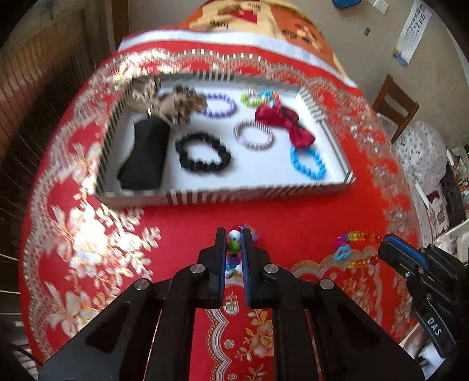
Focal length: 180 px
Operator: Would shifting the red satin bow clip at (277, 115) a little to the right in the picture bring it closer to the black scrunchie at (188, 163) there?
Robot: No
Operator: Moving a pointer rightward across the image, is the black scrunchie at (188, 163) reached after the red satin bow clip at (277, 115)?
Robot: No
